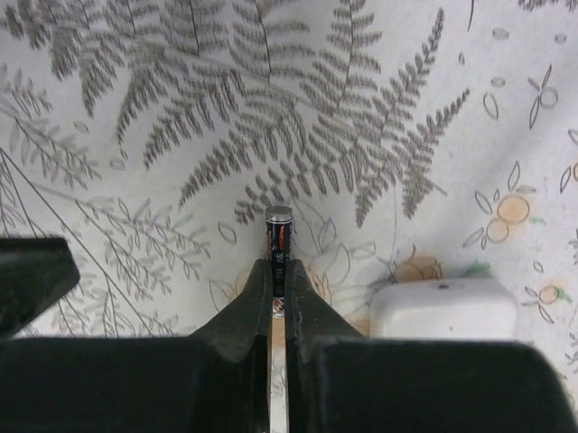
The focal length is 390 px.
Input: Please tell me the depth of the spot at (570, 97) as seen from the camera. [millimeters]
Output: Around 141 mm.
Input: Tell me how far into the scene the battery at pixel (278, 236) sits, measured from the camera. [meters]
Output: Around 0.138 m.
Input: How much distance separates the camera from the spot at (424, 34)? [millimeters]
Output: Around 132 mm.
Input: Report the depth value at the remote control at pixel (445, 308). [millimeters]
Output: Around 141 mm.
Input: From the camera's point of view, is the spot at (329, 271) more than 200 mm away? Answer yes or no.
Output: No.
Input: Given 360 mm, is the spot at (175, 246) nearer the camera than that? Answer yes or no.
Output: Yes.
